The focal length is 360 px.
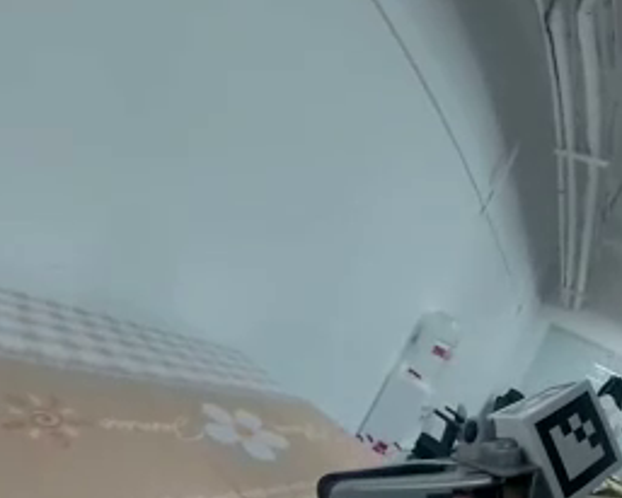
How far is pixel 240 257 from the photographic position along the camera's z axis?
1200 mm

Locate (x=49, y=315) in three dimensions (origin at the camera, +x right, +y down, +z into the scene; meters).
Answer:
(-0.558, 0.122, 0.671)

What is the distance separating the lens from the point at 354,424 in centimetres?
202.9

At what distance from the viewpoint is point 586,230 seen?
2.843 meters

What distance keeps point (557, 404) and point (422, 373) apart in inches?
82.75

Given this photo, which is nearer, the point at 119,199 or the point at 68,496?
the point at 68,496

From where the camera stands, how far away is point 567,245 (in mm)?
3204

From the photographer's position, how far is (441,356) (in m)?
2.096

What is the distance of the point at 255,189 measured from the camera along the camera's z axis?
3.876 ft

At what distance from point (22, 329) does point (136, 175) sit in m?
0.496

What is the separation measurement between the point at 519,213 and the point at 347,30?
2380mm

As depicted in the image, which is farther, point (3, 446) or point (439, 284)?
point (439, 284)

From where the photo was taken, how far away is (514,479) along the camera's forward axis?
0.573 feet

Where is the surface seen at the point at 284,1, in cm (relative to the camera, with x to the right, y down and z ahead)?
(-7.9, -78.5, 108.3)

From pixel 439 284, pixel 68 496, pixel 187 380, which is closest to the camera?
pixel 68 496

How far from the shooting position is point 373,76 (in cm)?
141.9

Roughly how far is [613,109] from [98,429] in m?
3.815

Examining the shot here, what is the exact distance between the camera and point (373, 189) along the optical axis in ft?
5.215

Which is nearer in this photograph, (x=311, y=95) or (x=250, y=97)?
(x=250, y=97)

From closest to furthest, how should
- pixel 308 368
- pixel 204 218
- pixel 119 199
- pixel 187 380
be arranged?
pixel 187 380 → pixel 119 199 → pixel 204 218 → pixel 308 368

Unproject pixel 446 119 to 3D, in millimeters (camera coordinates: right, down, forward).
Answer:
(695, -687, 1852)

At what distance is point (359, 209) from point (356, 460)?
3.482 ft

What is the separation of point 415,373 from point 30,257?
205.5 cm
